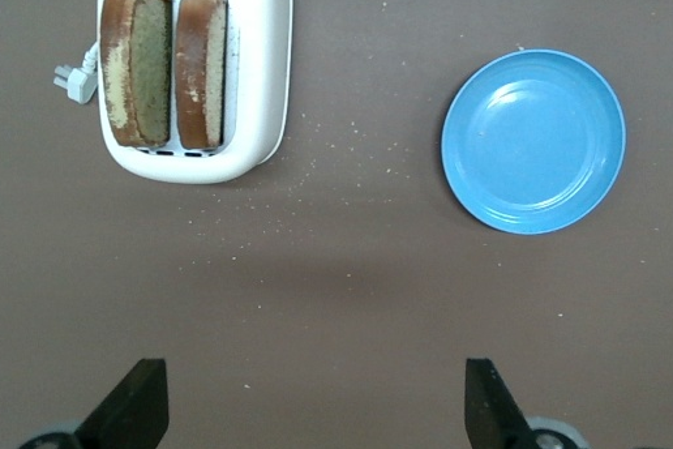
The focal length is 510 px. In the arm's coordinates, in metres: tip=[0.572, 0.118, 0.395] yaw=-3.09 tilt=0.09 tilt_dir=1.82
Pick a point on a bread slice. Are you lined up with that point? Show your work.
Bread slice: at (134, 28)
Spot straight below the gripper: (333, 170)
Error right in the picture ~ -0.117 m
Error up in the picture ~ 0.129 m
Picture right, in the arm's axes = (cos(yaw), sin(yaw)) = (cos(-3.09), sin(-3.09)) = (-0.999, -0.052)
Picture up, in the arm's axes = (-sin(yaw), cos(yaw)) = (0.052, -0.999)
Move = error right * picture right + error up * picture up = -0.117 * (-0.999, -0.052) + 0.129 * (0.052, -0.999) = (0.124, -0.123) m
Goal = tip + move = (0.572, 0.118) + (0.124, -0.123) = (0.696, -0.005) m
Length of the move = sqrt(0.124**2 + (-0.123)**2) = 0.175 m
Lined up (within 0.02 m)? 0.175 >= 0.02, so no
